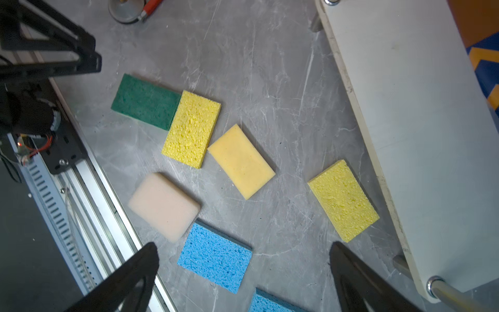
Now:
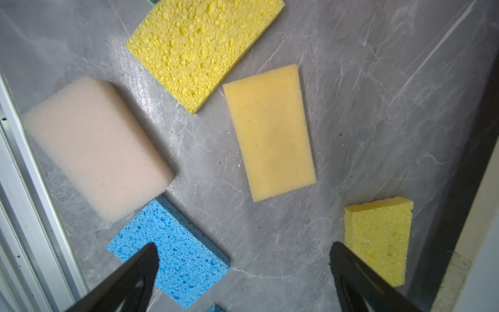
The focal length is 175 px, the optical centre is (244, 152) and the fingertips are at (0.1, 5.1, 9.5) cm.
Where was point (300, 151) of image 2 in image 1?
[258, 161]
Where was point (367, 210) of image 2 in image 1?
[318, 177]
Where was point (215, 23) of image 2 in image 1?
[194, 125]
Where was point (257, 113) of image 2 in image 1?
[228, 153]
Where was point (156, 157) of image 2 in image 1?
[188, 198]
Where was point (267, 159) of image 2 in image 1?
[242, 173]
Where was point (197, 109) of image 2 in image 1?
[200, 165]
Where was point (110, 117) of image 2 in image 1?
[162, 186]
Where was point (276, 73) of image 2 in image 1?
[229, 132]
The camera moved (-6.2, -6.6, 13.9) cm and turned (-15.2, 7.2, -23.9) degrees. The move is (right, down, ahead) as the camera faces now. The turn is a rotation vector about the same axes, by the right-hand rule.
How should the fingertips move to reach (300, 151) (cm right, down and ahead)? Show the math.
In image 1: (258, 161)
Lens distortion: small
Corrected for the turn = (258, 161) rotated by (15.2, -7.2, 23.9) degrees = (241, 116)
Parallax in x = 241 - 300 = -59 px
Pixels from centre = 241 - 244 = -3 px
Depth = (focal length · move right - pixels from centre · move ahead) / parallax = (175 · (-6.2) - (-3) · 13.9) / (-59) = (-1085 - (-41.7)) / (-59) = -1043.3 / (-59) = 17.7 cm
Right of the camera = (x - centre x) · depth / focal length = (300 - 244) · 17.7 / 175 = 5.7 cm
Down from the camera = (y - centre y) · depth / focal length = (151 - 152) · 17.7 / 175 = -0.1 cm
Offset = (right, down, depth) - fingertips = (5.7, -0.1, 17.7) - (0.1, 5.1, 9.5) = (5.6, -5.2, 8.2) cm
Between the fingers? no
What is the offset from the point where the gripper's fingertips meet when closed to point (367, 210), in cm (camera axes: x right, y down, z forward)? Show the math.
In image 1: (318, 177)
Lens distortion: small
Corrected for the turn = (318, 177) rotated by (15.2, -7.2, 23.9) degrees = (286, 153)
Parallax in x = 286 - 367 = -81 px
Pixels from centre = 286 - 244 = 42 px
Depth = (focal length · move right - pixels from centre · move ahead) / parallax = (175 · (-6.2) - 42 · 13.9) / (-81) = (-1085 - 583.8) / (-81) = -1668.8 / (-81) = 20.6 cm
Right of the camera ≈ 14.6 cm
Down from the camera ≈ 6.3 cm
Offset = (right, down, depth) - fingertips = (14.6, 6.3, 20.6) - (0.1, 5.1, 9.5) = (14.5, 1.2, 11.1) cm
Between the fingers? no
